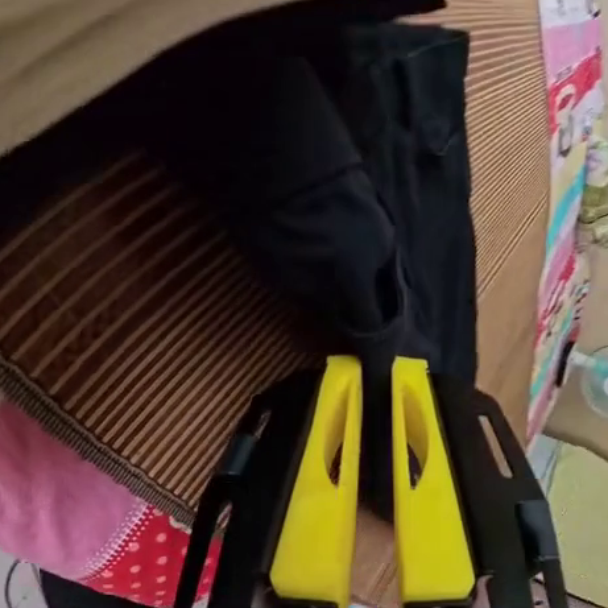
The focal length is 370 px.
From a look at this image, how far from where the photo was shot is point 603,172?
3.024ft

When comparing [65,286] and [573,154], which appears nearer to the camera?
[65,286]

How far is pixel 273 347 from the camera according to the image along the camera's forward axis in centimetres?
28.2

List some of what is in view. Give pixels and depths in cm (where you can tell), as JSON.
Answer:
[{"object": "black pants", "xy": [364, 181]}, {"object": "striped bamboo mat", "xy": [127, 313], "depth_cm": 20.4}]

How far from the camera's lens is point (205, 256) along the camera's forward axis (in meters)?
0.227

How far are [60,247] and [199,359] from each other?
0.113 m

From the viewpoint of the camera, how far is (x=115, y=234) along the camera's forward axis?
18.8 centimetres

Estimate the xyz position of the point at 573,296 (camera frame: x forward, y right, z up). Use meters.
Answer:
(1.313, 1.129, 0.072)

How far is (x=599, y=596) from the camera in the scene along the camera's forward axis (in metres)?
1.367

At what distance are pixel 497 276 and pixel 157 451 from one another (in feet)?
1.811

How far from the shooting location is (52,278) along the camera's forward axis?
169 mm

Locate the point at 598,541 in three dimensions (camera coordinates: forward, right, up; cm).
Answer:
(160.2, 191.8, -154.7)

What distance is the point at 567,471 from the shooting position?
6.455ft

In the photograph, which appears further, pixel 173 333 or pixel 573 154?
pixel 573 154

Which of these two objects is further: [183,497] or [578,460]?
[578,460]

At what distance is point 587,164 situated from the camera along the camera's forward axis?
3.044 ft

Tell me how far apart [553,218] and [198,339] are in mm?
876

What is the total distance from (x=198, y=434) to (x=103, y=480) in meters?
0.075
